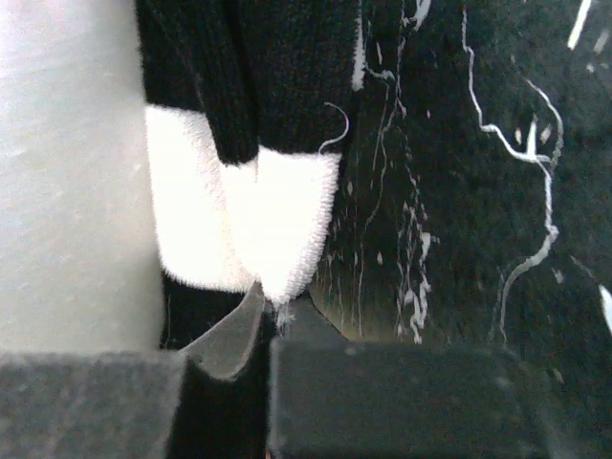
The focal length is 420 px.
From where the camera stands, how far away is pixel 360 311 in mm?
198

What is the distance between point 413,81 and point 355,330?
0.380ft

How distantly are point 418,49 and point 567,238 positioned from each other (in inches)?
3.63

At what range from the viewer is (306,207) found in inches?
4.66

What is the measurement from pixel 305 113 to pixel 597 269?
0.075 meters

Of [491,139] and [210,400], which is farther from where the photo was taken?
[491,139]

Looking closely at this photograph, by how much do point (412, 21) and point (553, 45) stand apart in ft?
0.235

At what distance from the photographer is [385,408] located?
1.20 inches

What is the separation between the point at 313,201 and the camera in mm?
118

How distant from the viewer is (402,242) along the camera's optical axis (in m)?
0.159

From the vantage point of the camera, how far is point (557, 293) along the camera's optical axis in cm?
9.1

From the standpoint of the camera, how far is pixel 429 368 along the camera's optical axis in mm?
33

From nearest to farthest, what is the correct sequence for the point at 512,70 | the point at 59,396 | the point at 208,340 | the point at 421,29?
the point at 59,396 < the point at 208,340 < the point at 512,70 < the point at 421,29

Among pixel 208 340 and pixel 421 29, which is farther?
pixel 421 29

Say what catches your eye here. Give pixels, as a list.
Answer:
- pillow (10,192)

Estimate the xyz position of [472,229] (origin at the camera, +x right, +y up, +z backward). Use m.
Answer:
(0.048, 0.000, -0.119)

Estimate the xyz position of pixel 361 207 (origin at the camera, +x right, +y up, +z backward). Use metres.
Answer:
(0.027, 0.011, -0.198)

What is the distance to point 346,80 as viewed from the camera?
108 millimetres
